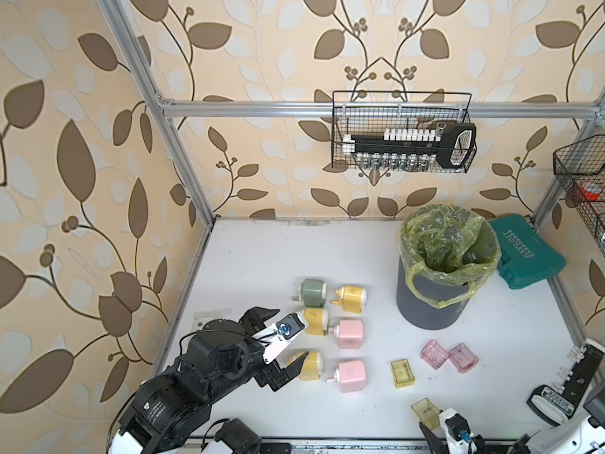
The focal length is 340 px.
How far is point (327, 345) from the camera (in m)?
0.938
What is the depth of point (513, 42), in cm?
81.9
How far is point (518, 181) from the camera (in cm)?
114.0
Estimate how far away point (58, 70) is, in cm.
63.9
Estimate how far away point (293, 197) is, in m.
1.191
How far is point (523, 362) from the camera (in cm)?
90.3
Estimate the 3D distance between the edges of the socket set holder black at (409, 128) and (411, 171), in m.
0.113
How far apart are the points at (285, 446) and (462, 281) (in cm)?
53.8
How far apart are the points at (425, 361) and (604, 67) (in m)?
0.870
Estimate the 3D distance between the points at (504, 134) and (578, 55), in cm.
23.7
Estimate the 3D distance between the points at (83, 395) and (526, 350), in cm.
104.0
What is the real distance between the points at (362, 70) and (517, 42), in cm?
37.4
